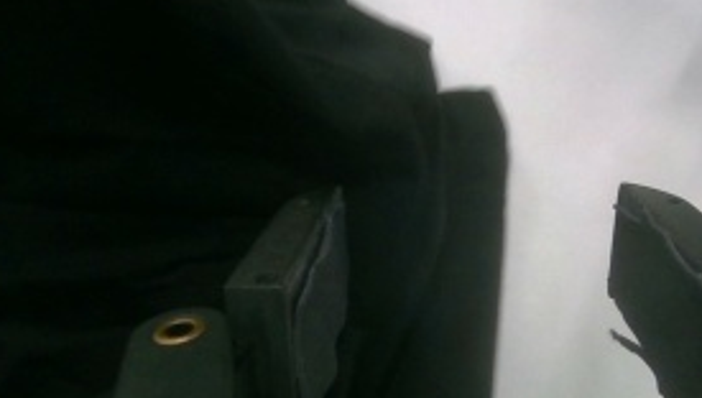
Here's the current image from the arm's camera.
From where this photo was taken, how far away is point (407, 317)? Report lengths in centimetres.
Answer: Maybe 13.6 centimetres.
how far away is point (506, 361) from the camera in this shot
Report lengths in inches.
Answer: About 5.6 inches.
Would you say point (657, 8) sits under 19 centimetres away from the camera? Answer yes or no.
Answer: no
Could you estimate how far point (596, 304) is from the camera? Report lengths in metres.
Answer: It's 0.155 metres away.
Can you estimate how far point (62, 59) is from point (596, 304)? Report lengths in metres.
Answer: That's roughly 0.156 metres.
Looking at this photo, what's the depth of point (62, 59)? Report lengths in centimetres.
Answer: About 14.4 centimetres from the camera.
